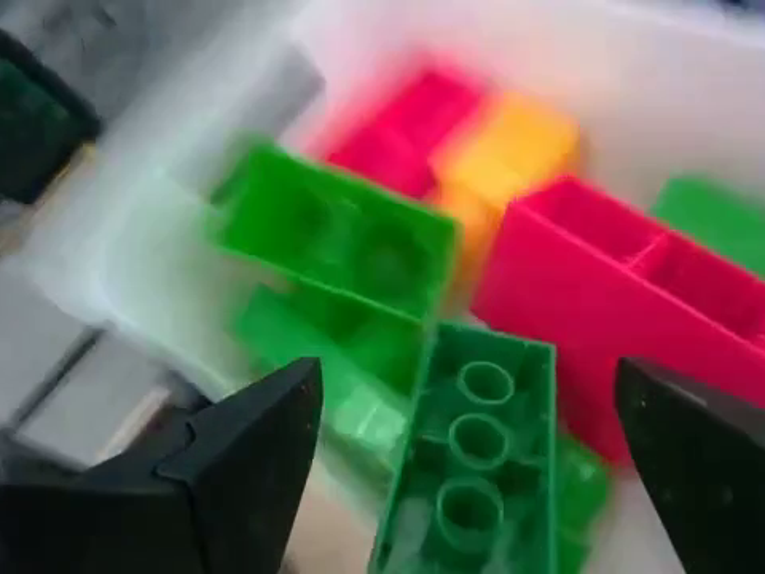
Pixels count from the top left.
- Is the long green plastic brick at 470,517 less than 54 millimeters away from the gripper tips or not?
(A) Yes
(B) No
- A
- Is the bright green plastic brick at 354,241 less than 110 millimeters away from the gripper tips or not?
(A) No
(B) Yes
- B
